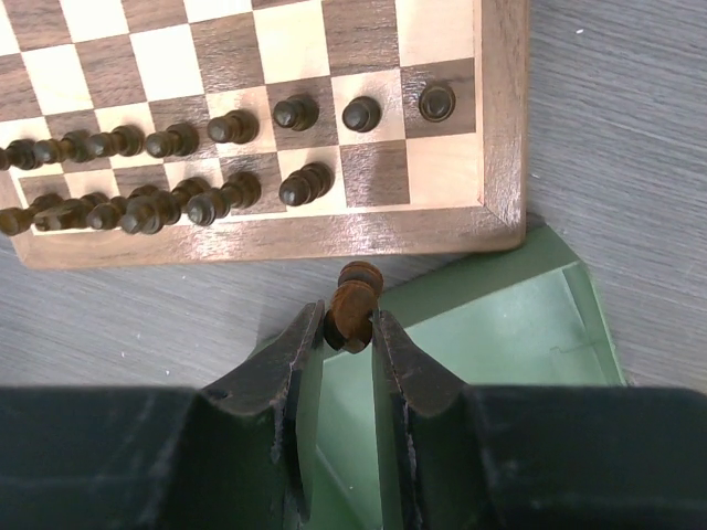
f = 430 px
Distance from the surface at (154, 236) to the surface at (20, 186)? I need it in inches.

3.2 inches

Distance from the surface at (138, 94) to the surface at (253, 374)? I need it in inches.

7.1 inches

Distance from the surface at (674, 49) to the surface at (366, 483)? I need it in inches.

11.9 inches

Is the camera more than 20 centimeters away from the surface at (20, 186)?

Yes

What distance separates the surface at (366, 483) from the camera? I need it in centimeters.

30.4 centimeters

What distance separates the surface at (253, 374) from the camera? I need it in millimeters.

86 millimeters

